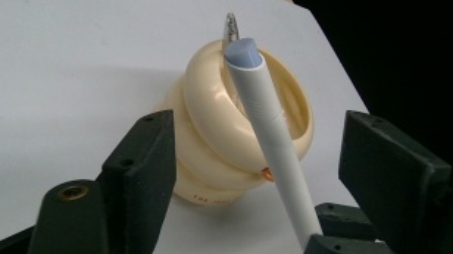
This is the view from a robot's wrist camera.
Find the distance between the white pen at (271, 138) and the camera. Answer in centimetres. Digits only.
12

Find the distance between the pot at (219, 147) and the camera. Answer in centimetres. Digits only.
19

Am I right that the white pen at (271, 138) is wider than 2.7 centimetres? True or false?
False

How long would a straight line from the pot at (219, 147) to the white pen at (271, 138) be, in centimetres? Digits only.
8

